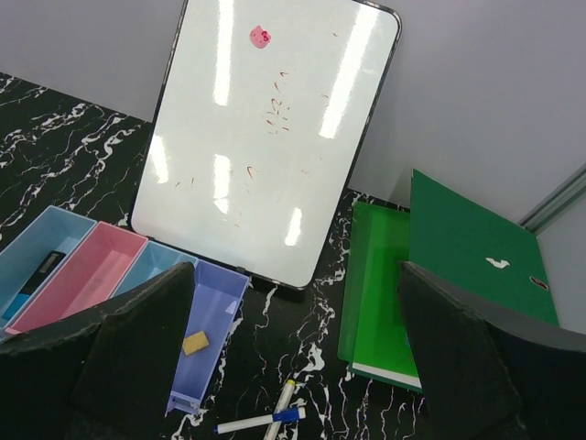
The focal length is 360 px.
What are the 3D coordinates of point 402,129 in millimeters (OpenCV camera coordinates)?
(180, -160, 608)

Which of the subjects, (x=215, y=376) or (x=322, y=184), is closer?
(x=215, y=376)

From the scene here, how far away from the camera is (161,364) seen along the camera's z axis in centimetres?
11.6

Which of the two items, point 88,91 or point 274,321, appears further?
point 88,91

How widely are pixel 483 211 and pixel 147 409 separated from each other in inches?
25.16

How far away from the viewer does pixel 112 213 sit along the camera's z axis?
0.58 metres

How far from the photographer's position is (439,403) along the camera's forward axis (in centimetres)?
10.5

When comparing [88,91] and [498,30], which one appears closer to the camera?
[498,30]

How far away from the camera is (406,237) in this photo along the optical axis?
67.4 centimetres

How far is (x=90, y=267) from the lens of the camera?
1.633 ft

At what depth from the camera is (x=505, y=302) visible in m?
0.52

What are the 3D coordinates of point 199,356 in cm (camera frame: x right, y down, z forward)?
(-13.0, 17.6, 47.7)

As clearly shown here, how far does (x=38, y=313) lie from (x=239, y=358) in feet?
0.82

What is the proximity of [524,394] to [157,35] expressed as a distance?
68.4 centimetres

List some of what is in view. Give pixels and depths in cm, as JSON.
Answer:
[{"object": "table", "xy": [293, 367], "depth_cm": 49.8}]

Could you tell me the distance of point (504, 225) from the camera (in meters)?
0.62

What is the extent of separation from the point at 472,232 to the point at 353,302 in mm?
220

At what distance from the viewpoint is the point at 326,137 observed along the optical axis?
512 mm
